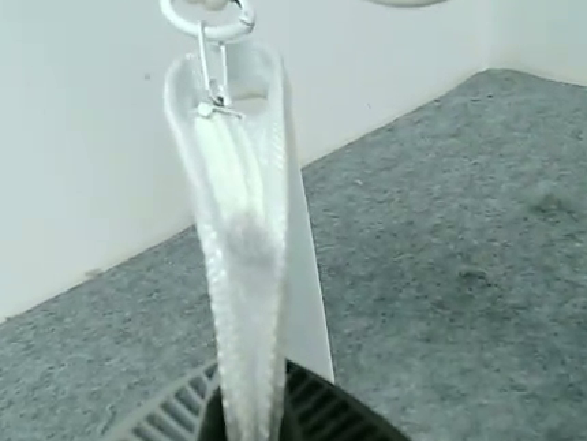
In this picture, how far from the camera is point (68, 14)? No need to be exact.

42 cm

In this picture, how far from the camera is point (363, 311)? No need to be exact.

34 cm

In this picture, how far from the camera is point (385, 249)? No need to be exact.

38 cm

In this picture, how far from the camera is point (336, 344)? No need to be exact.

32 cm

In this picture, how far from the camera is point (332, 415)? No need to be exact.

10 cm

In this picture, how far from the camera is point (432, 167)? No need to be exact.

44 cm

